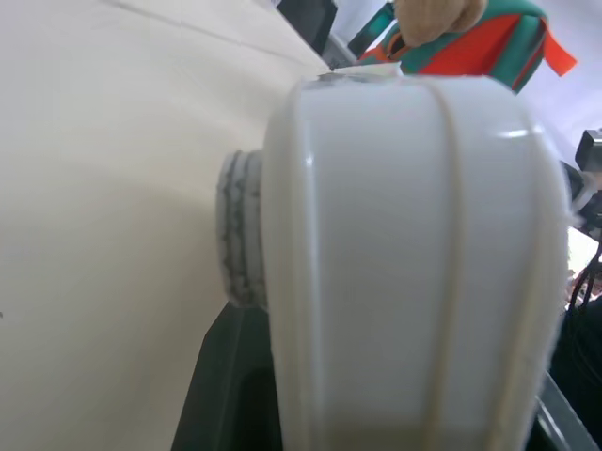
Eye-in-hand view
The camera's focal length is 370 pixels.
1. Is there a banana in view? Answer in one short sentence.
No, there is no banana in view.
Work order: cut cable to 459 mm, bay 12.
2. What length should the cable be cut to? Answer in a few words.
459 mm
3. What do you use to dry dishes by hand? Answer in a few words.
A tea towel
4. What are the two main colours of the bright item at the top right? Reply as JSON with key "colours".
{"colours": ["green", "red"]}
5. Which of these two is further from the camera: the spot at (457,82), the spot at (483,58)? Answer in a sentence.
The spot at (483,58) is further away.
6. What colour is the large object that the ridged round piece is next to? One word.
White
